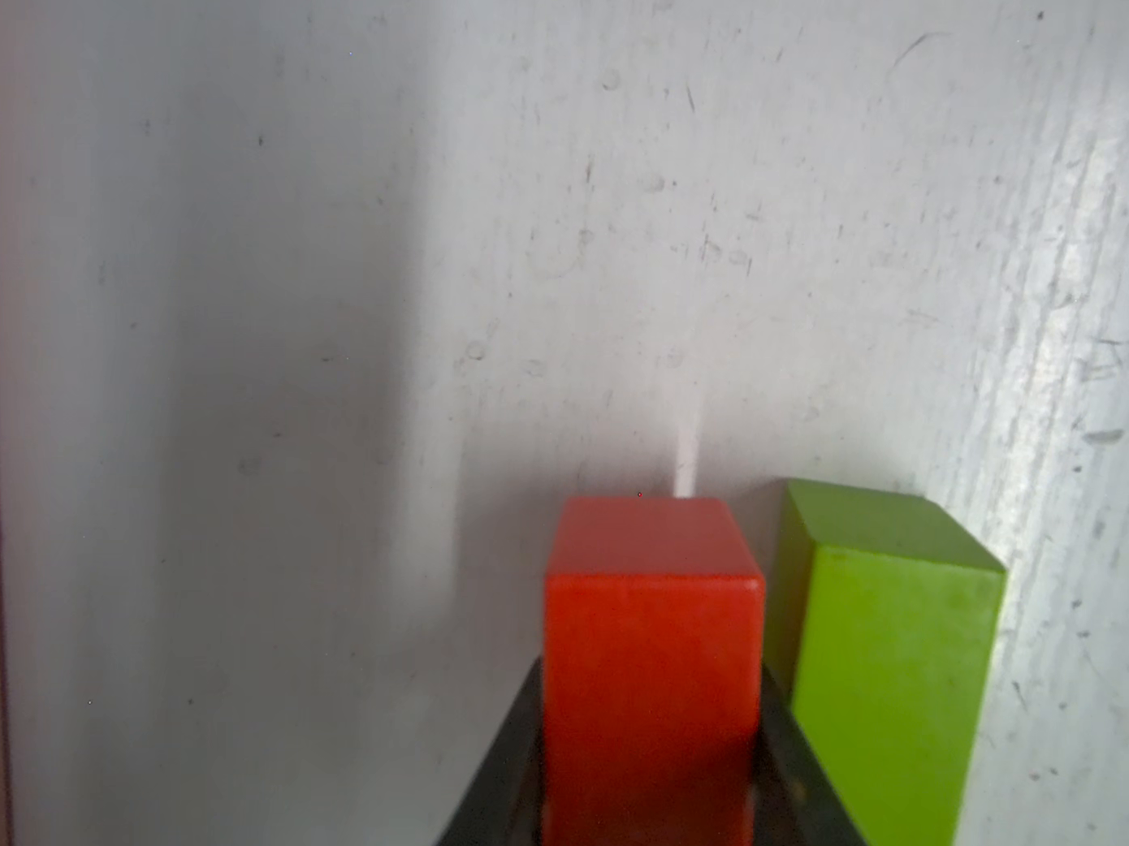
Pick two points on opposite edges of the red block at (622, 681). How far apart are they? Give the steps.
Real size ≈ 3.0 cm
Endpoints: (542, 680), (759, 683)
Size in the image = sqrt((759 - 542)^2 + (683 - 680)^2) = 217 px
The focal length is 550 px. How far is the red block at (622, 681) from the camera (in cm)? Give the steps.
Distance from the camera = focal length * real size / size in the image = 550 * 3.0 / 217 = 7.6 cm
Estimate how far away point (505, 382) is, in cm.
11.8
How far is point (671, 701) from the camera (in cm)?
7.6
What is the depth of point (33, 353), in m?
0.130
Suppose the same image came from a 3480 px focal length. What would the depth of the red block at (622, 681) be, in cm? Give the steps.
Distance from the camera = focal length * real size / size in the image = 3480 * 3.0 / 217 = 48.1 cm
